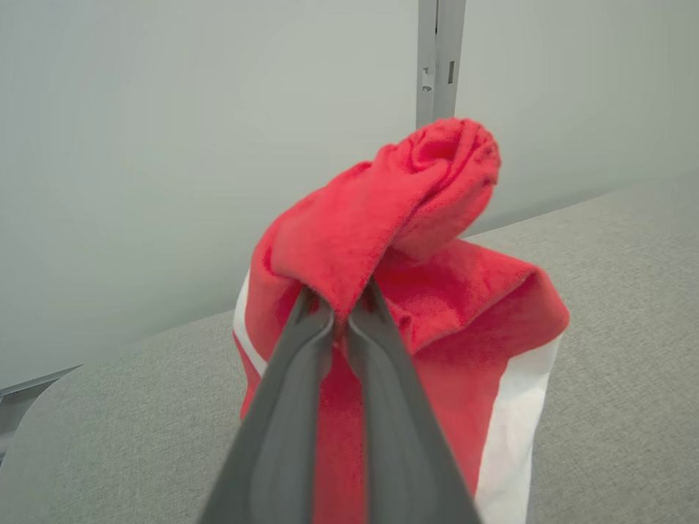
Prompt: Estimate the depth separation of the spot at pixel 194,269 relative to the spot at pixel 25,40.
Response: 11.5 in

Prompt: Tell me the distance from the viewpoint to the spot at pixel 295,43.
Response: 18.5 in

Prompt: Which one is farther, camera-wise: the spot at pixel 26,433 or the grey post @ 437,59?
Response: the grey post @ 437,59

